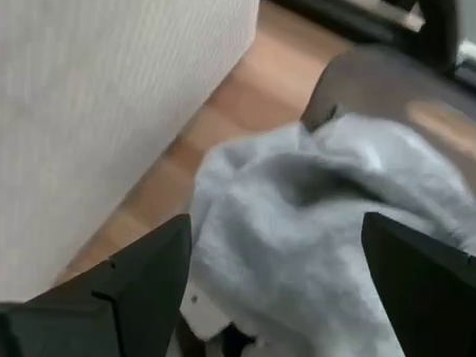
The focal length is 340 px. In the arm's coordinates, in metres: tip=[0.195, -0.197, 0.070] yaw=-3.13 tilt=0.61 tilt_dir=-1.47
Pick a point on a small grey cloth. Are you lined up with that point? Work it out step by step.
Small grey cloth: at (291, 183)
Where the gripper would land if lowered vertically: (281, 232)
Error right in the picture ≈ 0.006 m
Error up in the picture ≈ 0.023 m
Picture right, in the arm's axes = (cos(yaw), sin(yaw)) = (cos(-3.13), sin(-3.13)) = (-1.000, -0.012)
Picture up, in the arm's axes = (-sin(yaw), cos(yaw)) = (0.012, -1.000)
Move = error right * picture right + error up * picture up = 0.006 * (-1.000, -0.012) + 0.023 * (0.012, -1.000) = (-0.006, -0.023) m
Target = tip + move = (0.195, -0.197) + (-0.006, -0.023) = (0.189, -0.220) m
Length of the move = sqrt((-0.006)^2 + (-0.023)^2) = 0.024 m
Lined up (within 0.02 m)? 0.024 >= 0.02, so no
